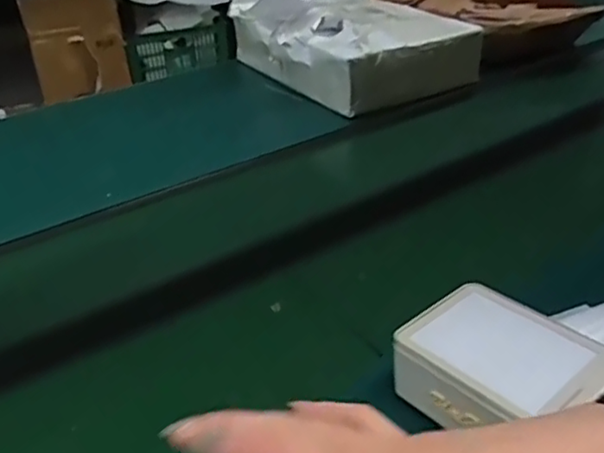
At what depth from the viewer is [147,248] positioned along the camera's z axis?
94.9 centimetres

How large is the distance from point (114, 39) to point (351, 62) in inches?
69.68

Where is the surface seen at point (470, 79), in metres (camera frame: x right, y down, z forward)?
(0.285, -0.248, 1.070)

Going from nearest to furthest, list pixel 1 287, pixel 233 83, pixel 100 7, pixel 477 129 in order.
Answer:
1. pixel 1 287
2. pixel 477 129
3. pixel 233 83
4. pixel 100 7

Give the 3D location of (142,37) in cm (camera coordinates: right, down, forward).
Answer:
(-65.7, -77.6, 258.7)

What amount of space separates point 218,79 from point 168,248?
1.583 feet

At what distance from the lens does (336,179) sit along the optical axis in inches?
39.54

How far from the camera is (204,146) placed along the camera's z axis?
115.4cm

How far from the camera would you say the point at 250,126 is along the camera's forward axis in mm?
1123

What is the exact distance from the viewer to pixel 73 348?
2.230 feet

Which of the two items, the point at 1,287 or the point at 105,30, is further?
the point at 105,30

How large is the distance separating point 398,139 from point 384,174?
63 mm

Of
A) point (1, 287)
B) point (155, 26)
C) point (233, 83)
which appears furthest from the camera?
point (155, 26)

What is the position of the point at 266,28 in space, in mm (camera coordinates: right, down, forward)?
(-64, -360, 1143)

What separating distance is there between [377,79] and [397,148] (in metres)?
0.128

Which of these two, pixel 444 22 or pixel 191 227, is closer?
pixel 191 227

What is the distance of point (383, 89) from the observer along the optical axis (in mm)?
999

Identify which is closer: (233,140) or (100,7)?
(233,140)

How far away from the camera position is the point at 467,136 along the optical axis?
1.112 metres

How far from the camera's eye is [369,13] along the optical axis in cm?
114.5

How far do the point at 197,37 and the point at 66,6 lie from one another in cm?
57.6

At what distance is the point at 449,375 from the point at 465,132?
0.732 meters

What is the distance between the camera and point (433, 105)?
105.7cm
